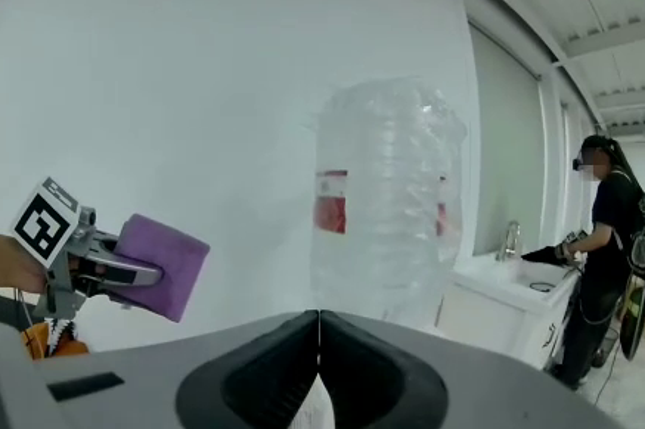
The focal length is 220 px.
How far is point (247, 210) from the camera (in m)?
0.704
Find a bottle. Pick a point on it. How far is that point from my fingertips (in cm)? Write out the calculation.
Where the fingertips would meet: at (313, 302), depth ≈ 10.7 cm
Bottle: at (388, 208), depth ≈ 31.0 cm
Forward = object depth - fingertip depth = 31.0 - 10.7 = 20.3 cm
Right of the fingertips ≈ 9.4 cm
Down from the fingertips ≈ -3.8 cm
Distance = √(forward² + right² + down²) = √(20.3² + 9.4² + (-3.8)²) = 22.7 cm
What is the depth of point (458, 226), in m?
0.342
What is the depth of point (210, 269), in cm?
66.6
